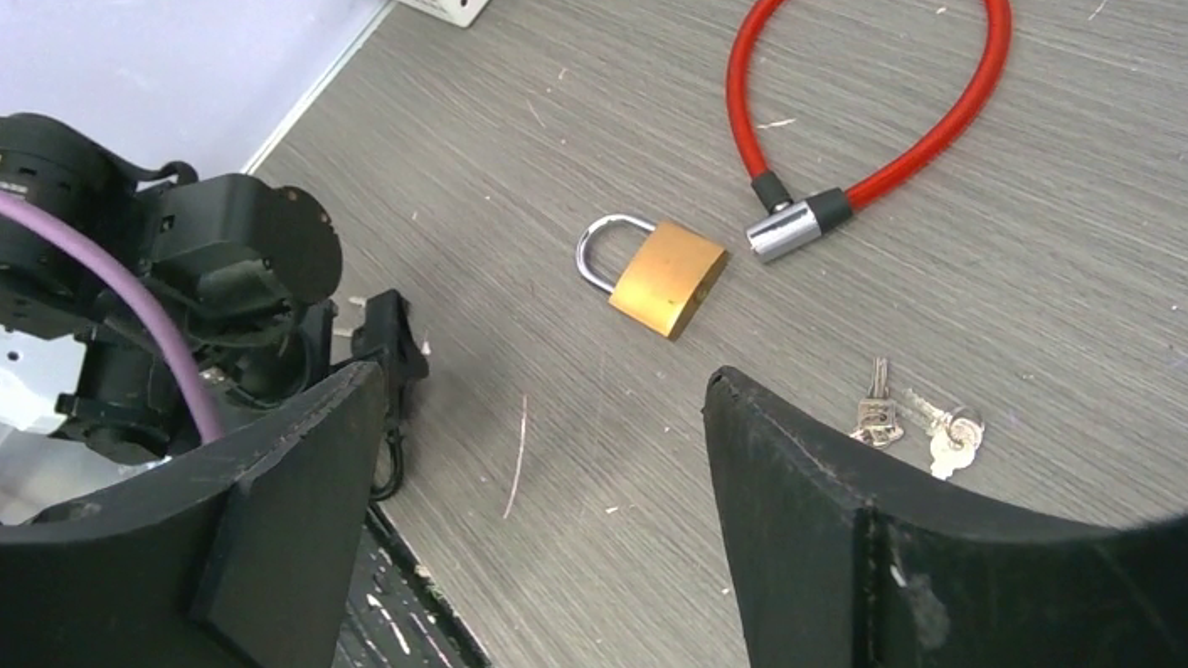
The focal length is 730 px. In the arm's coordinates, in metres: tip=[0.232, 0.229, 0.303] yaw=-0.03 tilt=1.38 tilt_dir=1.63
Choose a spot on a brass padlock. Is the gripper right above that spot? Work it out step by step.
Brass padlock: pixel (658, 291)
Going straight down, the gripper lands at: (782, 561)
Error right in the image ~ -0.049 m
Error up in the image ~ 0.160 m
Image right, in the arm's axes = (cos(yaw), sin(yaw)) = (cos(-0.03), sin(-0.03)) = (1.000, -0.030)
Image up, in the arm's axes = (-sin(yaw), cos(yaw)) = (0.030, 1.000)
Move = error right * image right + error up * image up = -0.049 * (1.000, -0.030) + 0.160 * (0.030, 1.000) = (-0.044, 0.161) m
Target = tip + move = (0.232, 0.229) + (-0.044, 0.161) = (0.188, 0.390) m
Length of the move = sqrt((-0.044)**2 + 0.161**2) = 0.167 m
Lined up (within 0.02 m)? 0.167 >= 0.02, so no
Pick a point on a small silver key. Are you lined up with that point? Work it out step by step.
Small silver key: pixel (885, 426)
Going straight down, the gripper lands at: (782, 561)
Error right in the image ~ 0.063 m
Error up in the image ~ 0.062 m
Image right, in the arm's axes = (cos(yaw), sin(yaw)) = (cos(-0.03), sin(-0.03)) = (1.000, -0.030)
Image up, in the arm's axes = (-sin(yaw), cos(yaw)) = (0.030, 1.000)
Move = error right * image right + error up * image up = 0.063 * (1.000, -0.030) + 0.062 * (0.030, 1.000) = (0.065, 0.060) m
Target = tip + move = (0.232, 0.229) + (0.065, 0.060) = (0.297, 0.289) m
Length of the move = sqrt(0.065**2 + 0.060**2) = 0.088 m
Lined up (within 0.02 m)? 0.088 >= 0.02, so no
